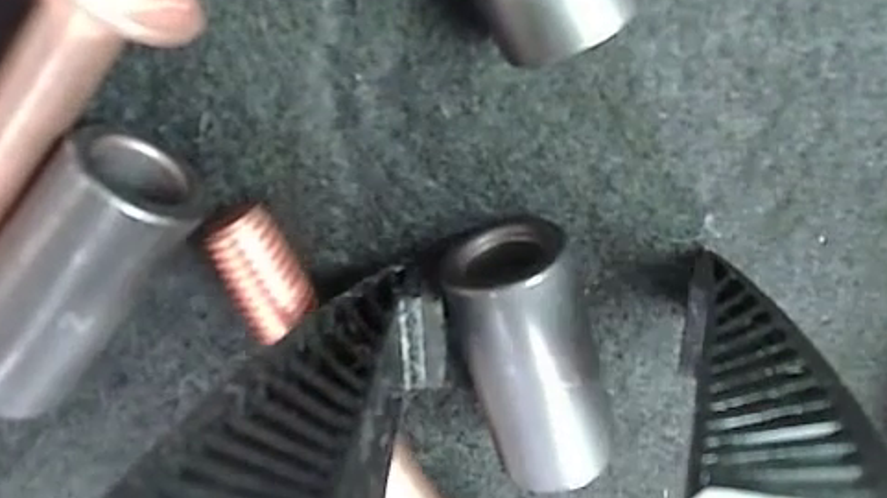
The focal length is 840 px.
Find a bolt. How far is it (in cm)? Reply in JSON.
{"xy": [255, 270], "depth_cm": 11.8}
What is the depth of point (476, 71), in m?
0.12
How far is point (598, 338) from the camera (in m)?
0.14
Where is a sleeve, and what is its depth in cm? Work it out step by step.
Position in the image: (528, 355)
Edges: (497, 223), (555, 492)
Apparent size = sqrt((555 - 497)^2 + (492 - 223)^2) = 275 px
Physical size: about 4.4 cm
Depth = focal length * physical size / apparent size = 840 * 4.4 / 275 = 13.4 cm
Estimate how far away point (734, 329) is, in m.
0.11
